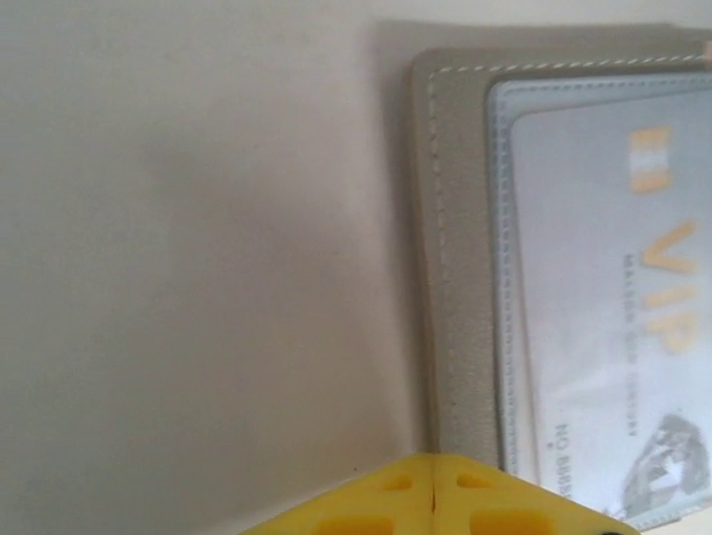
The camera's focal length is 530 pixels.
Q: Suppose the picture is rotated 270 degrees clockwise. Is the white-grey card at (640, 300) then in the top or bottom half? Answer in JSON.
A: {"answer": "top"}
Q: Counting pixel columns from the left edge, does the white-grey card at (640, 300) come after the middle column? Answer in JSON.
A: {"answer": "yes"}
